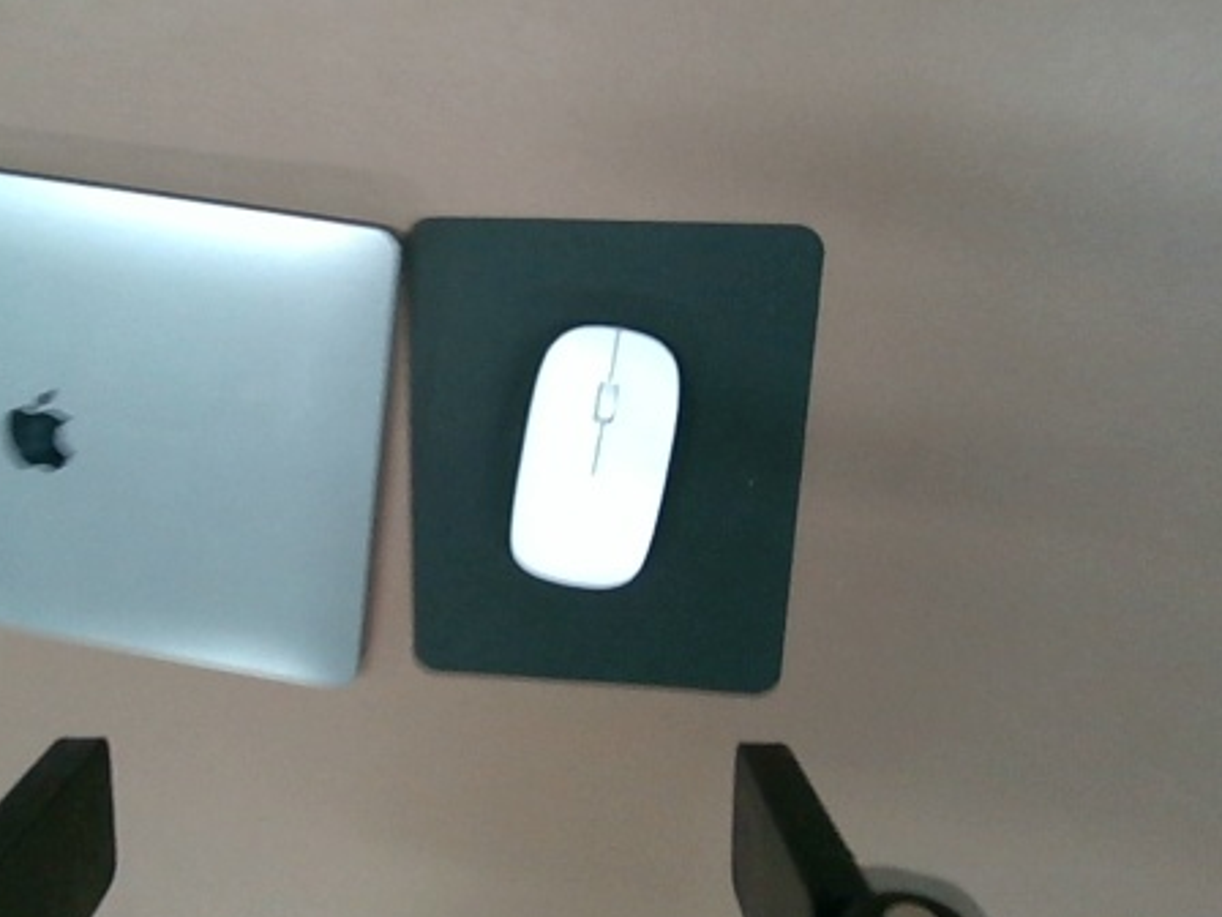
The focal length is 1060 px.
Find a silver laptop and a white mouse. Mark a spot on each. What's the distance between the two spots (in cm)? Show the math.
Silver laptop: pixel (64, 410), depth ~ 45.4 cm
White mouse: pixel (598, 440), depth ~ 42.1 cm
Gap in the image plane ~ 22.7 cm
Depth gap = 45.4 - 42.1 = 3.3 cm
Straight-line distance = sqrt(gap in the image plane**2 + depth gap**2) = sqrt(22.7**2 + 3.3**2) = 22.9 cm
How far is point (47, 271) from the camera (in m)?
0.435
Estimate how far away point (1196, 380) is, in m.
0.408
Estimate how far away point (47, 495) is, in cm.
46.8
